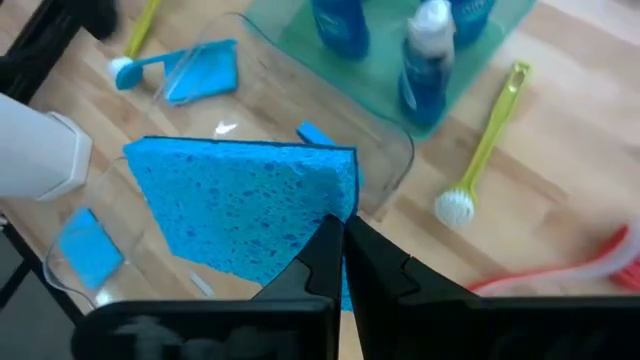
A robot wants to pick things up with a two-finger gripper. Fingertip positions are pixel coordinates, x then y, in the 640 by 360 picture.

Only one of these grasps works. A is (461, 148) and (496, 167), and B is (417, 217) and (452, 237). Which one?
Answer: A

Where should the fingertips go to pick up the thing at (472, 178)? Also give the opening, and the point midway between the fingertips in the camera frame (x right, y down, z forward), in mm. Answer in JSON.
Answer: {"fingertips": [[468, 138], [499, 154]], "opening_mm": 35, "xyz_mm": [179, -34, 350]}

